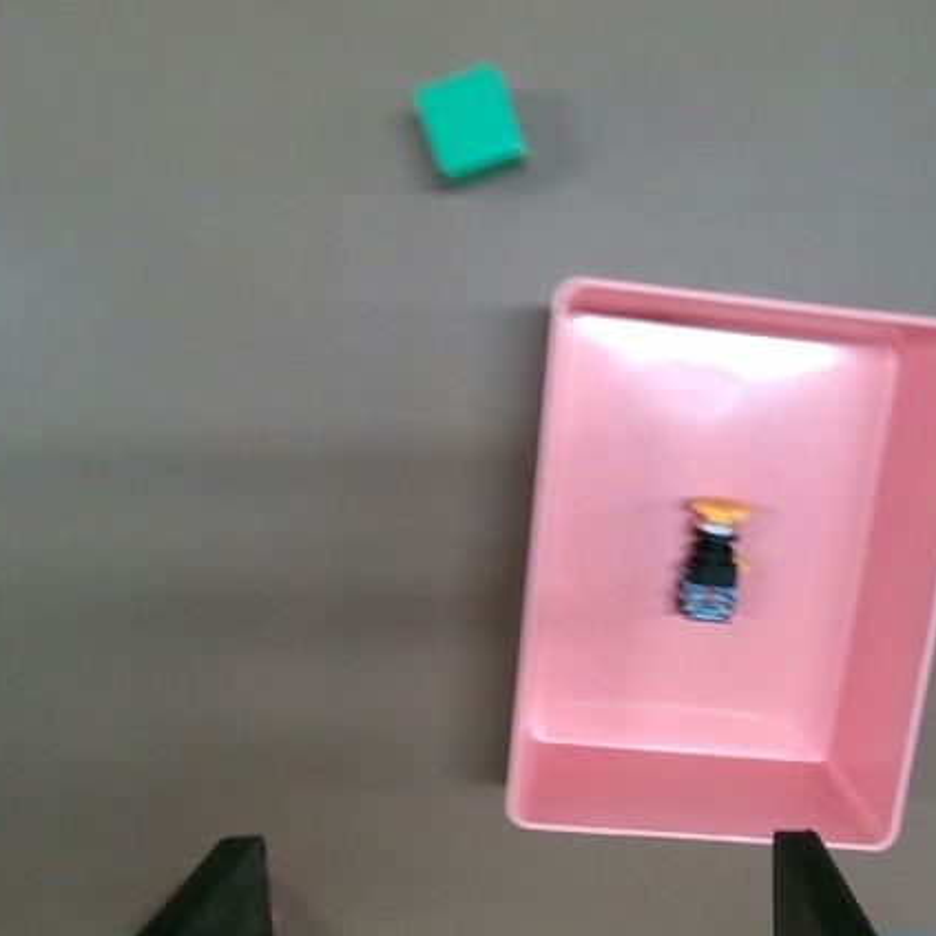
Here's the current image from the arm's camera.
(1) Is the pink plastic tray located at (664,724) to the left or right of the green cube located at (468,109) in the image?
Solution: right
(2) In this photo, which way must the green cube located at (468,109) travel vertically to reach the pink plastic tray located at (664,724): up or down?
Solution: down
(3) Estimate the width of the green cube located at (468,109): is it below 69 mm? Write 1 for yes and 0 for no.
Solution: 1
